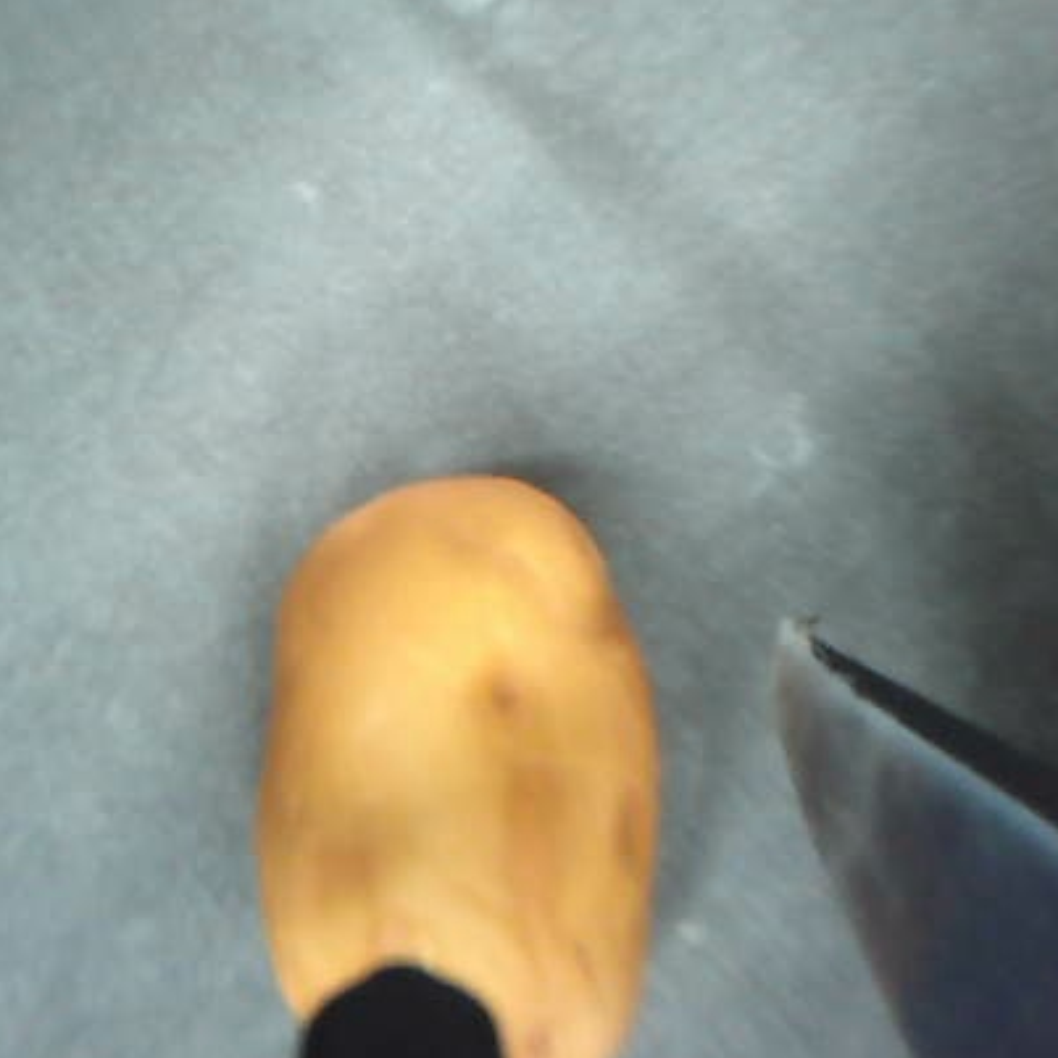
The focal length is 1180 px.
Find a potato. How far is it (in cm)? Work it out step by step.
Location: (456, 827)
Endpoints: (267, 748), (655, 785)
Apparent size = √((655 − 267)² + (785 − 748)²) = 390 px
Actual size ≈ 5.8 cm
Depth = focal length × actual size ÷ apparent size = 1180 × 5.8 ÷ 390 = 17.5 cm
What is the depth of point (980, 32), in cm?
24.8
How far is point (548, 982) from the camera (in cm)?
15.8
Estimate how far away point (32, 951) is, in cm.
20.5
